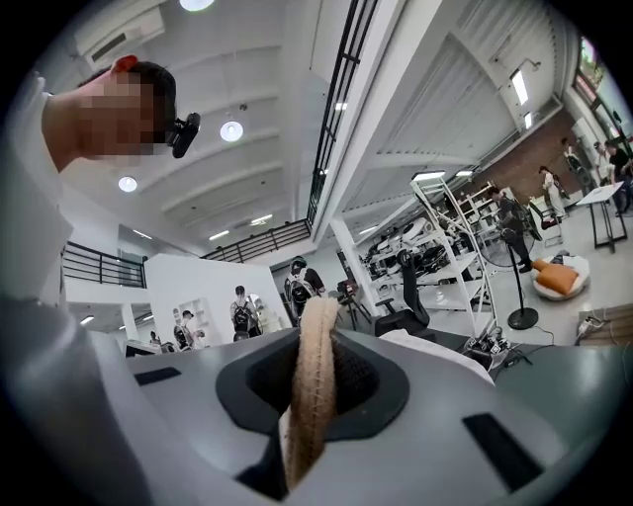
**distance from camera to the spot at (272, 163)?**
About 521.7 centimeters from the camera.

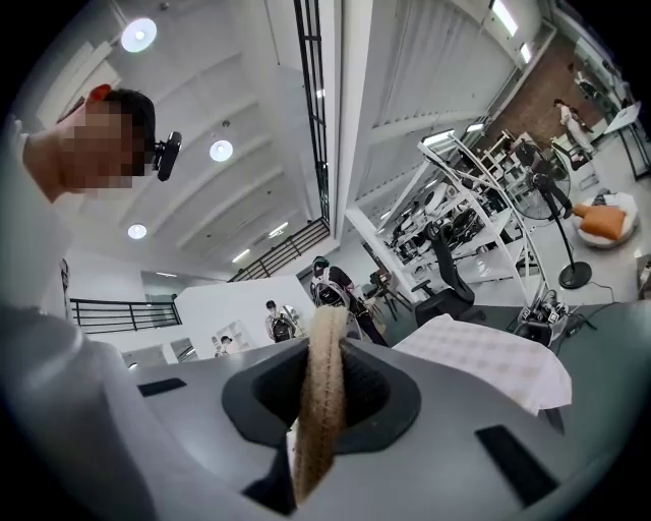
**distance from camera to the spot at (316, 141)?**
About 256.6 centimeters from the camera.

